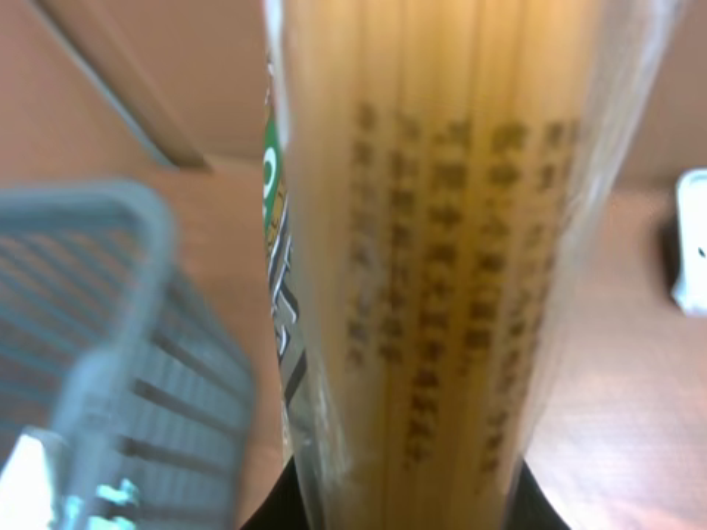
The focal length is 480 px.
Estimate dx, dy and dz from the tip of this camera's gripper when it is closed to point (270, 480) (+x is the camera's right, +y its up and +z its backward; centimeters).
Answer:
(-9.4, -19.3, -41.4)

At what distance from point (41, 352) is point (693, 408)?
2.243ft

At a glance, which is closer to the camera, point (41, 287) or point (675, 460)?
point (675, 460)

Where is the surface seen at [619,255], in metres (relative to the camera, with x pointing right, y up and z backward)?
(0.316, 0.011, -0.543)

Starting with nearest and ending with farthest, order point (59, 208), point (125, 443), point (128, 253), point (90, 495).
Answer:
point (90, 495) → point (125, 443) → point (59, 208) → point (128, 253)

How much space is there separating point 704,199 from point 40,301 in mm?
686

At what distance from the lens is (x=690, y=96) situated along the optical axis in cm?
46.2

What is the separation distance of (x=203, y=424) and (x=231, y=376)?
0.221 ft

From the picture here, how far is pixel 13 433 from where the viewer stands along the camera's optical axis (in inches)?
20.35

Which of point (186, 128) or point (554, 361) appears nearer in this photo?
point (554, 361)

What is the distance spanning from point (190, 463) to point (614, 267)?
1.596 ft

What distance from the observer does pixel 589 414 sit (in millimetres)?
468

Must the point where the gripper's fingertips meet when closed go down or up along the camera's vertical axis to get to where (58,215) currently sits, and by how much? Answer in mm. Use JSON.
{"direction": "up", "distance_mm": 71}

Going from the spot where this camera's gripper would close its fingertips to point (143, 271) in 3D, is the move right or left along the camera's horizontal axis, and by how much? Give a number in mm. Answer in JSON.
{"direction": "left", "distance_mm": 140}

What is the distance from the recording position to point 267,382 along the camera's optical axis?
0.56 meters

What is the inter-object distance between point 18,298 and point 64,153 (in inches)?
13.01

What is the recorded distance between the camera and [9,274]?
469mm

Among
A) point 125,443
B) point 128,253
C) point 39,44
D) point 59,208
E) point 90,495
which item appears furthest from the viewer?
point 39,44

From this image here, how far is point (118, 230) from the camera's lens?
381 mm

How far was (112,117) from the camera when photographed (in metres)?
0.78

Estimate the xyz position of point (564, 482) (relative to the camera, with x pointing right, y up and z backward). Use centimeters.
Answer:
(20.5, -21.1, -44.5)

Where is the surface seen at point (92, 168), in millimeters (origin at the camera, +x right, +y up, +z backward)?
(-406, 151, -780)

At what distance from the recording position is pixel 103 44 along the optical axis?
2.099 ft

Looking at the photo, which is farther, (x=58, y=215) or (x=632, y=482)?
(x=632, y=482)

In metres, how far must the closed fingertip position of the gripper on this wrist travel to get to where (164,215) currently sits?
0.28

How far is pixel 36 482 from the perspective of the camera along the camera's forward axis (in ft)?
1.59

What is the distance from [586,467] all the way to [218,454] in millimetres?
352
